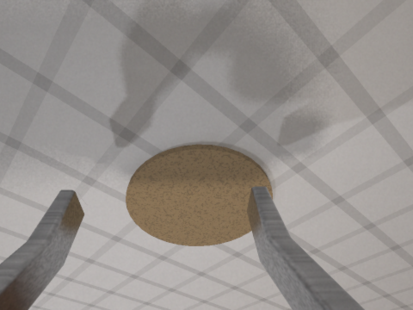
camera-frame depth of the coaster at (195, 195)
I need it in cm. 13.8 centimetres
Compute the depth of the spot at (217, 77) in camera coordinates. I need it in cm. 10.1 centimetres
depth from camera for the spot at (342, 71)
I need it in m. 0.103 metres
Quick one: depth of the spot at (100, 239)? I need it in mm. 168 millimetres
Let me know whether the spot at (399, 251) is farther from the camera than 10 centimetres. Yes
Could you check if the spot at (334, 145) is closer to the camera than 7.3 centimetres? No
